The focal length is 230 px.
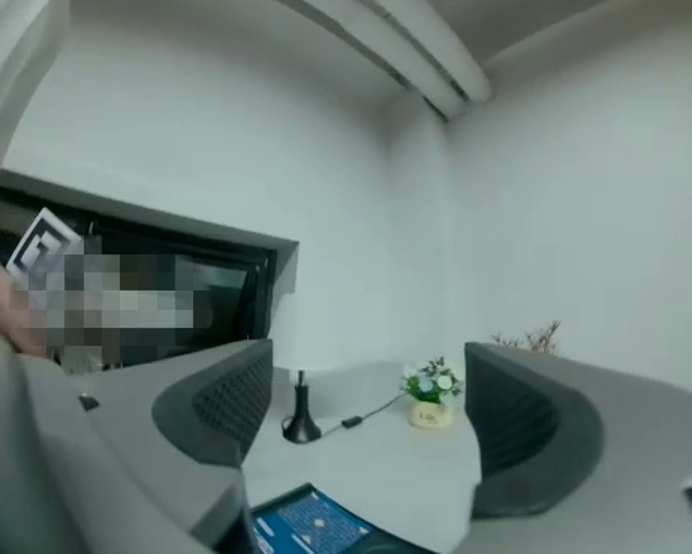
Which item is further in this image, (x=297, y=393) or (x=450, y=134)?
(x=450, y=134)

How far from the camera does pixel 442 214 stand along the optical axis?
106.0cm

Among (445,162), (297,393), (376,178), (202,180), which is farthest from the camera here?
(376,178)

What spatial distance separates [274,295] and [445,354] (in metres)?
0.868

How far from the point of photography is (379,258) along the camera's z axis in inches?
50.05

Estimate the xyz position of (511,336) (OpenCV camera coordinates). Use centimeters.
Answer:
(79.1, 31.8, 94.2)

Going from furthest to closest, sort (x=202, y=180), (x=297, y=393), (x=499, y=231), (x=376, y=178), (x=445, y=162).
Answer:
(x=376, y=178) > (x=445, y=162) > (x=499, y=231) > (x=202, y=180) > (x=297, y=393)

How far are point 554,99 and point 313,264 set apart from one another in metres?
1.518

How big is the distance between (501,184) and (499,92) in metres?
0.631

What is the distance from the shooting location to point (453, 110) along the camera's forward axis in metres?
1.114

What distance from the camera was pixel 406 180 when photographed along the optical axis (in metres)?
1.265

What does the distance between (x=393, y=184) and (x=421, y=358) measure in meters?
1.047

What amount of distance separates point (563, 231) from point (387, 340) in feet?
3.460

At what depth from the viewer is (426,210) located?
114.5 cm

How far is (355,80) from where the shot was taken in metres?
1.182

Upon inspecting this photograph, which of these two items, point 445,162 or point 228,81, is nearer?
point 228,81

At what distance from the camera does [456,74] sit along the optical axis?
85.9cm

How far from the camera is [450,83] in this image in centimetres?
99.2

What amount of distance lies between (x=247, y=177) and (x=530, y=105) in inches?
59.53

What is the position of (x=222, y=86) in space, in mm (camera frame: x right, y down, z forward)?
(-624, -879, 775)

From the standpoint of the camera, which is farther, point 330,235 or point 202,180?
point 330,235

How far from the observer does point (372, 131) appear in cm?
134.6

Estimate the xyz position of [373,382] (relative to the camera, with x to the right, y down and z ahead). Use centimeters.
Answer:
(11.0, 44.7, 92.6)
